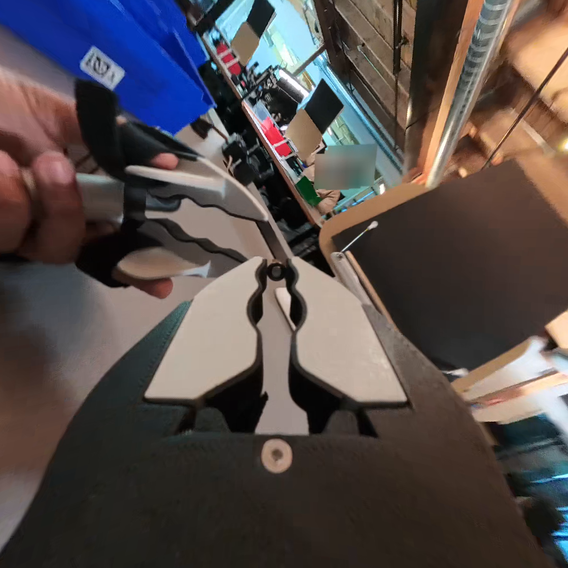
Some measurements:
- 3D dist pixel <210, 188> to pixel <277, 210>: 193.0 centimeters.
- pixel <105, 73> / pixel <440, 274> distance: 56.3 centimeters.
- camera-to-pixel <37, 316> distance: 15.6 centimeters.
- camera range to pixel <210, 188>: 14.6 centimeters.
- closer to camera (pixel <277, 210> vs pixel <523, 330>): Pixel <523, 330>.
